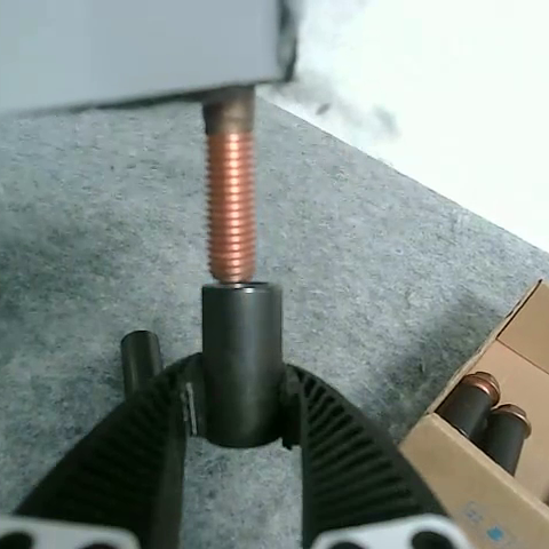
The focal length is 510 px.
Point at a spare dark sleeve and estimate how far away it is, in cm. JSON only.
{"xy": [140, 358], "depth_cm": 22.9}
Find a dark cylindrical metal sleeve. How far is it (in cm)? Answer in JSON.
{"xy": [240, 326], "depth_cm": 10.5}
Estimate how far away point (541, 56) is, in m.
0.38
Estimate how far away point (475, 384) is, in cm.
26.5
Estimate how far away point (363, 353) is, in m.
0.28
